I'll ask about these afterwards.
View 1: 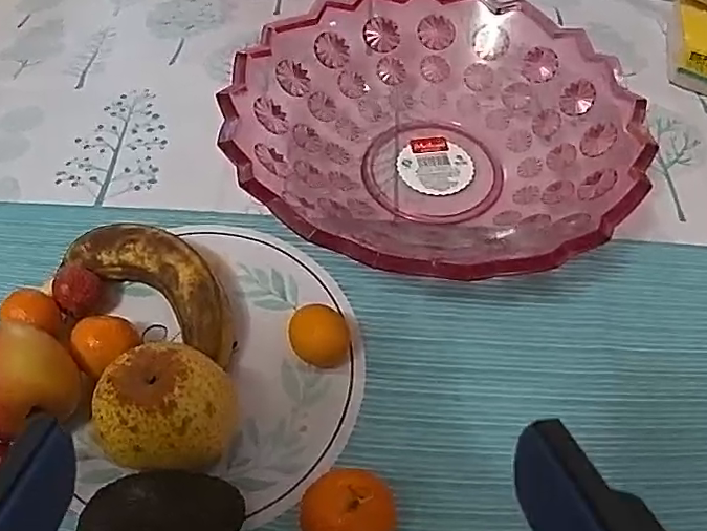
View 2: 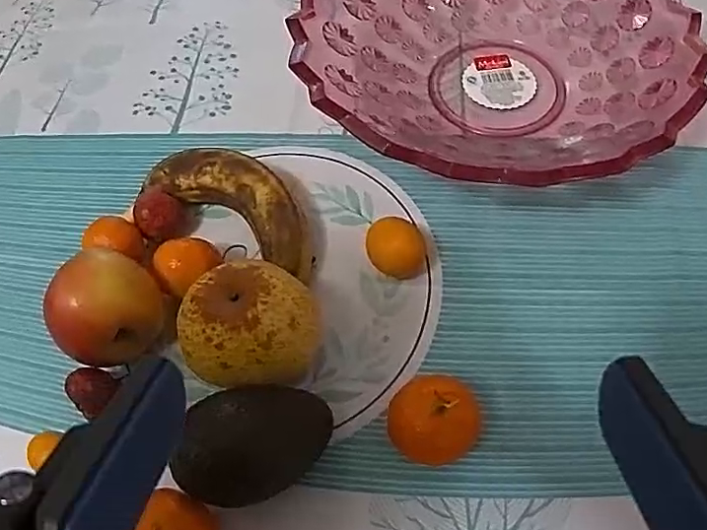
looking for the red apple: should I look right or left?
Left.
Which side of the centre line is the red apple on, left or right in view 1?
Left.
